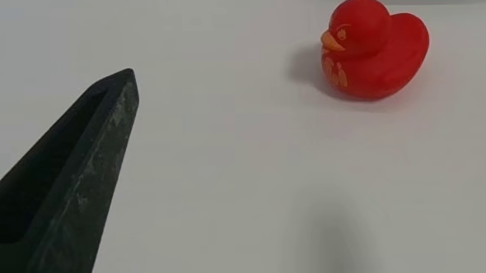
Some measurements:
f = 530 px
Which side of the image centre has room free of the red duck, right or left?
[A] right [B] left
B

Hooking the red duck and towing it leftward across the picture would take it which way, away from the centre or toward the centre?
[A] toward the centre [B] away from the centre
A

